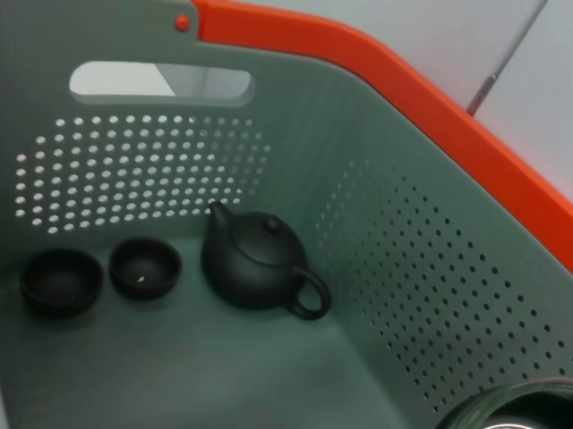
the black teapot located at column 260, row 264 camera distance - 0.39 m.
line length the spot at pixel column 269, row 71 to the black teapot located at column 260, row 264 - 0.13 m.
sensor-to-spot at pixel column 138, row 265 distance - 0.39 m.
